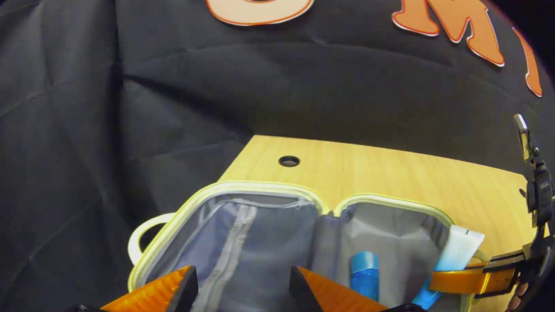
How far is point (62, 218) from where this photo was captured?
1.211ft

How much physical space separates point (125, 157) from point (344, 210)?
0.697 metres

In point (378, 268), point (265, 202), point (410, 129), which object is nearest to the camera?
point (378, 268)

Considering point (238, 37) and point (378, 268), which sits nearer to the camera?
point (378, 268)

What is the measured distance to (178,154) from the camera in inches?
28.21

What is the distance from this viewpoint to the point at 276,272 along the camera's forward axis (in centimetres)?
26.1

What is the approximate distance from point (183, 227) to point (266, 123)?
0.446 metres

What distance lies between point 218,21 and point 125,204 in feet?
2.401

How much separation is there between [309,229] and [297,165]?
27.2cm

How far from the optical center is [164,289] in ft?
0.270

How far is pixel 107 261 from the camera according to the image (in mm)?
508

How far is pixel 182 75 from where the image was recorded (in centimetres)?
56.9

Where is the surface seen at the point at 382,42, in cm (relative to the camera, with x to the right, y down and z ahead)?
(26.4, -31.6, 41.7)

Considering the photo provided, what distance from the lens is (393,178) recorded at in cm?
53.8

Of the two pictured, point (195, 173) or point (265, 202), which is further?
point (195, 173)

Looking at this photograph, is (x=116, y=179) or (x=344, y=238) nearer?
(x=344, y=238)

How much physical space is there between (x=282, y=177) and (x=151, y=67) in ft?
1.813

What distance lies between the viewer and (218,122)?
0.687 m

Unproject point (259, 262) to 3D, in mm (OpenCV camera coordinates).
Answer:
(-22, 173, 278)

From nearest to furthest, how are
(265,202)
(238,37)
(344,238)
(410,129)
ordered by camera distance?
1. (344,238)
2. (265,202)
3. (238,37)
4. (410,129)

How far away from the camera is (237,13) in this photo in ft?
1.398

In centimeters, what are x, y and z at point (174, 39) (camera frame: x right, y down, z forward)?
(-27.1, -38.7, 48.8)

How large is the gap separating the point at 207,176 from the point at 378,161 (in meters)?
0.585
